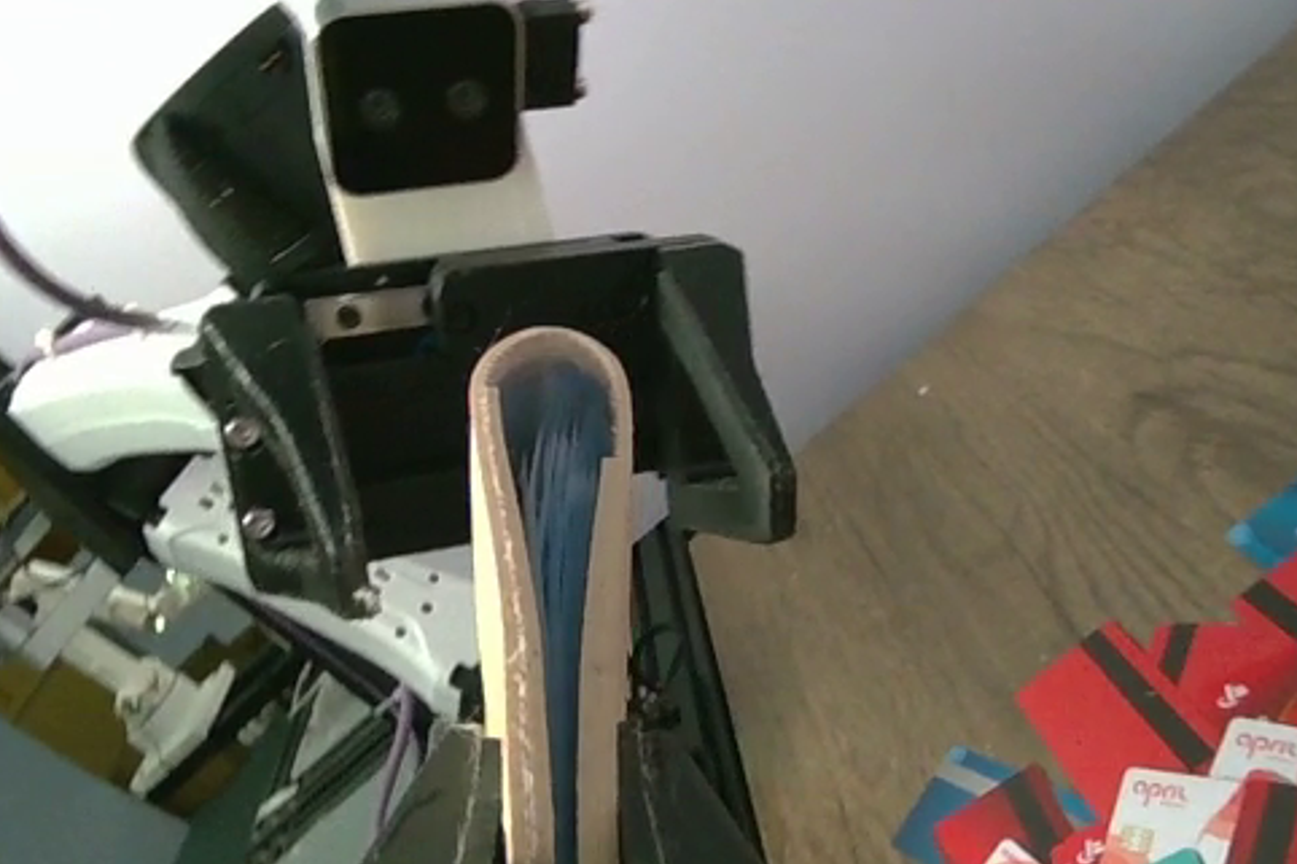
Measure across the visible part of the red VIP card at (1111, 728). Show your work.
Real size ≈ 5.2 cm
Edges: (1062, 765), (1169, 685)
Size in pixels = sqrt((1169 - 1062)^2 + (765 - 685)^2) = 134 px
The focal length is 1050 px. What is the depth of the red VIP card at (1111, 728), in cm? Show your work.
Distance = focal length * real size / size in pixels = 1050 * 5.2 / 134 = 40.7 cm
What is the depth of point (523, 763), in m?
0.09
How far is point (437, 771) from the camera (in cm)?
8.2
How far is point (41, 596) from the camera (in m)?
0.95
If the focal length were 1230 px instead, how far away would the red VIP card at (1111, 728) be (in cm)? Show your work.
Distance = focal length * real size / size in pixels = 1230 * 5.2 / 134 = 47.7 cm
